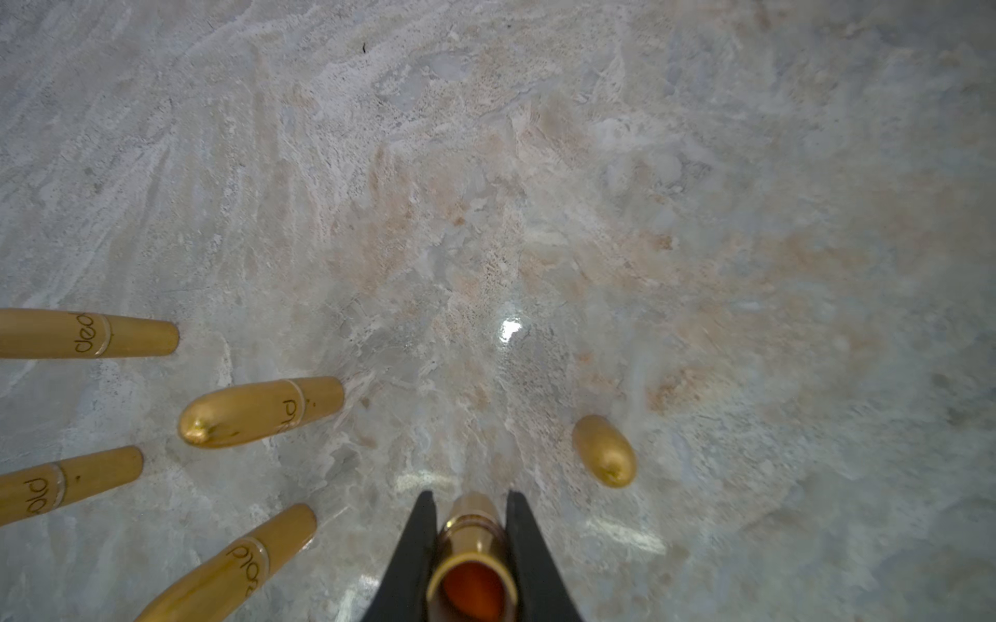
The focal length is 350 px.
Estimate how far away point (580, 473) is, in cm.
15.3
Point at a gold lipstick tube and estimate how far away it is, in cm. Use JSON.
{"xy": [244, 413], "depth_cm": 11.3}
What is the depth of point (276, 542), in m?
0.14
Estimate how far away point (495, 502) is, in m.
0.16
